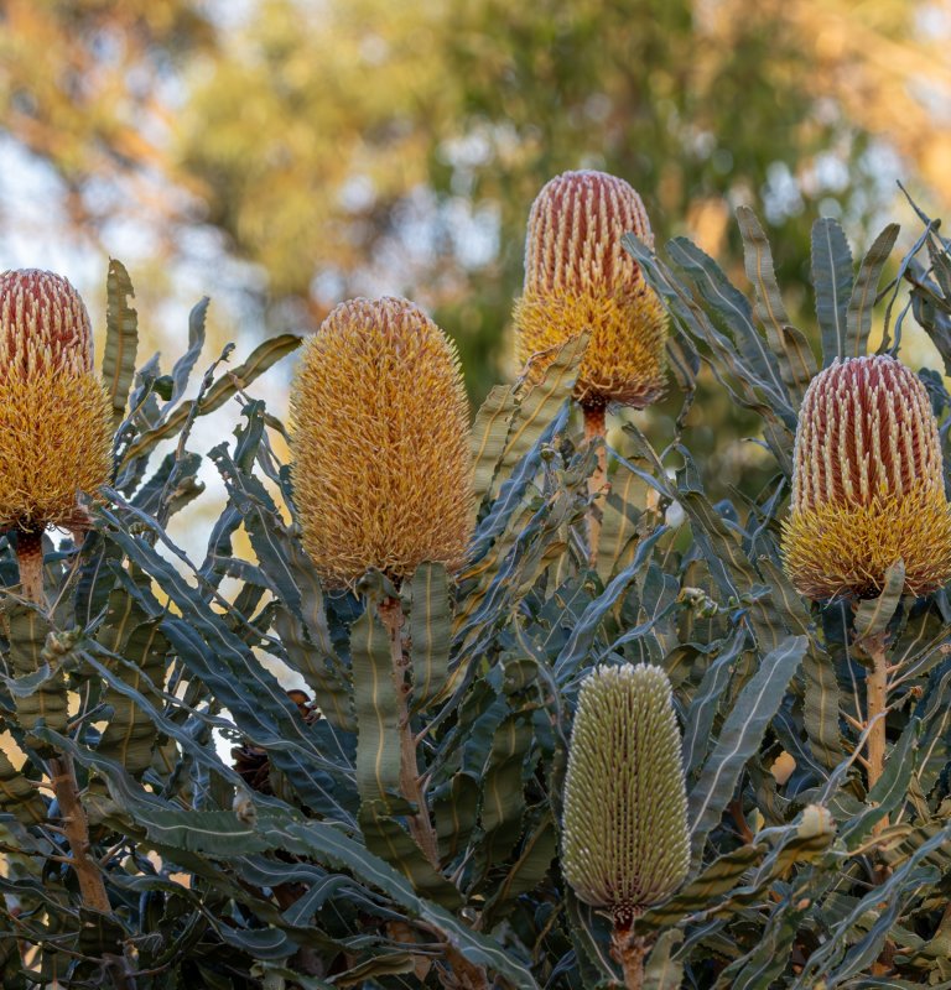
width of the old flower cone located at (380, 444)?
7.7 cm.

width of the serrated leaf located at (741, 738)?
1.6 cm.

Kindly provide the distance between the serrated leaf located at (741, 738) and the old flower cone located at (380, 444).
20.3 cm.

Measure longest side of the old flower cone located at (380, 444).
12.2 cm.

